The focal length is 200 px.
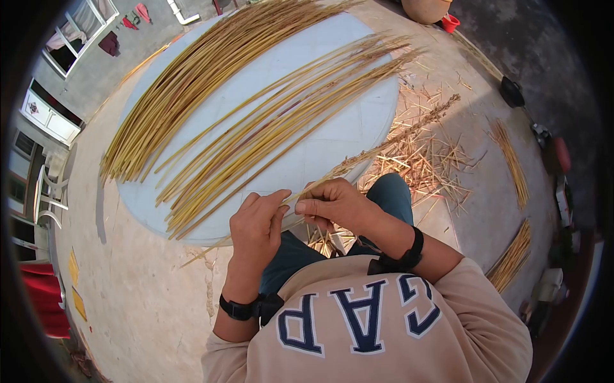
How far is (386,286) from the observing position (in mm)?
226

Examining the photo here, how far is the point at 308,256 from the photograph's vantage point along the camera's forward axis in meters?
0.502

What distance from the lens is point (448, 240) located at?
908mm

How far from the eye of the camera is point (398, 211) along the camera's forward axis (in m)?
0.498

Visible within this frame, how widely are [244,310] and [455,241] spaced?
1180 millimetres

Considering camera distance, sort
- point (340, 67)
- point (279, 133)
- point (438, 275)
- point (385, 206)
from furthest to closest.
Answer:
point (385, 206) → point (340, 67) → point (279, 133) → point (438, 275)

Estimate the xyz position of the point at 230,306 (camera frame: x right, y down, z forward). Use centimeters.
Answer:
(-12.2, 18.3, 25.0)

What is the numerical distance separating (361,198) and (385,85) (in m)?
0.285

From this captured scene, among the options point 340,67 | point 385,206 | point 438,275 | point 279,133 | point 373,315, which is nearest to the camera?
point 373,315

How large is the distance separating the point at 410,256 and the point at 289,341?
207mm

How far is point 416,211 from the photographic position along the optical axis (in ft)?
3.175

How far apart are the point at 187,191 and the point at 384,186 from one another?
51.6 centimetres

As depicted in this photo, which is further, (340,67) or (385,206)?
(385,206)

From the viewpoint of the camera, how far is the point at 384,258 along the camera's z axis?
29.6 cm

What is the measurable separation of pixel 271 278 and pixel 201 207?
250 millimetres

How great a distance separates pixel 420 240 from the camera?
0.256 meters

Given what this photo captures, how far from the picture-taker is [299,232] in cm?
96.8

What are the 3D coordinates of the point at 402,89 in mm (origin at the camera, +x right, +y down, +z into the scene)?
(709, -757, 1219)

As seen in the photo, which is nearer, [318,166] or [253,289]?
[253,289]

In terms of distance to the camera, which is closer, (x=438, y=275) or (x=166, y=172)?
(x=438, y=275)

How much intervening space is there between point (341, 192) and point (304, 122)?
166mm

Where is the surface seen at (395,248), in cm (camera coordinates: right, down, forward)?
(12.4, 8.4, 25.3)

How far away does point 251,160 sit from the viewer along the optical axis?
1.086ft
